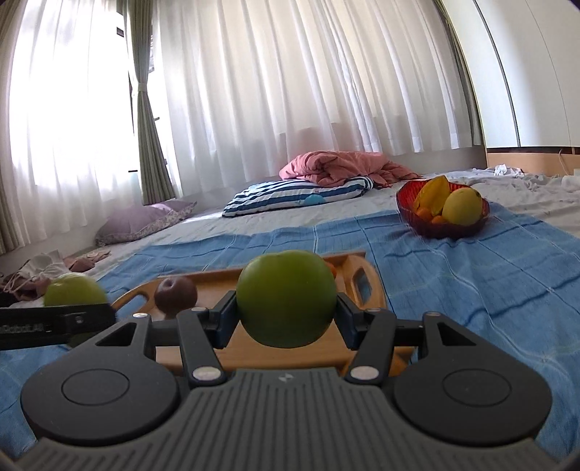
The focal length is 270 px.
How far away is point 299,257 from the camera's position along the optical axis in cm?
12.5

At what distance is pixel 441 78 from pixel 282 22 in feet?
3.86

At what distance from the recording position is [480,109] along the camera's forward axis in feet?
4.15

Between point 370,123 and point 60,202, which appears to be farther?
point 370,123

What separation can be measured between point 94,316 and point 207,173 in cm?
181.1

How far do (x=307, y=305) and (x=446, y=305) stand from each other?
0.21 m

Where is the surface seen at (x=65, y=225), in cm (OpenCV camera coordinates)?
(-111.0, -2.4, 101.2)

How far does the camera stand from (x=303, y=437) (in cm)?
3.8

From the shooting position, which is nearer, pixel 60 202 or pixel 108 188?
pixel 60 202

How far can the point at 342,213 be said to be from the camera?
90.2 centimetres

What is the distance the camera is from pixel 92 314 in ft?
0.44

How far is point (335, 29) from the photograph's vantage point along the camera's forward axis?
4.763 ft

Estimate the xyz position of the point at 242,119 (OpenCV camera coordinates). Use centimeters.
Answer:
(-30.1, -75.0, 170.0)

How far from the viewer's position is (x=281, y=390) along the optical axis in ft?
0.17

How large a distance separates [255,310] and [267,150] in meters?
1.73

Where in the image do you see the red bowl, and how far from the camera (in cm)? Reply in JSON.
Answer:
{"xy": [410, 214], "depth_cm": 50.7}

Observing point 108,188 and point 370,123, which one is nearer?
point 108,188

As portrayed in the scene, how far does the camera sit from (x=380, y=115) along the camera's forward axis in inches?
62.16
